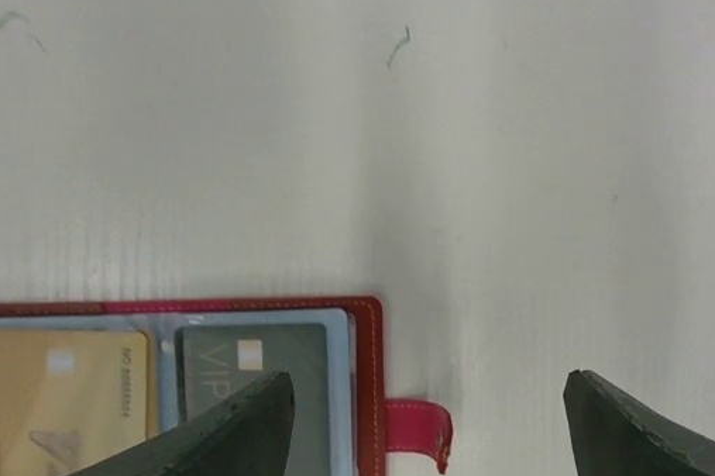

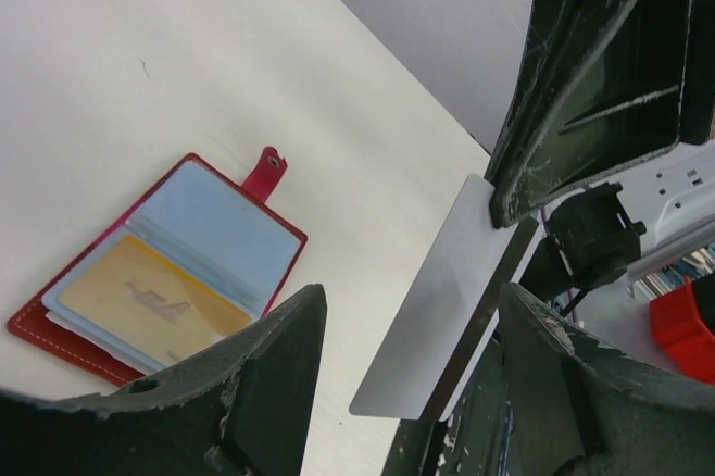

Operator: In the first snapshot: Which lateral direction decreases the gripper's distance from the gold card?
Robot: Left
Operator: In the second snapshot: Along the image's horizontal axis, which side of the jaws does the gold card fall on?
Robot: Left
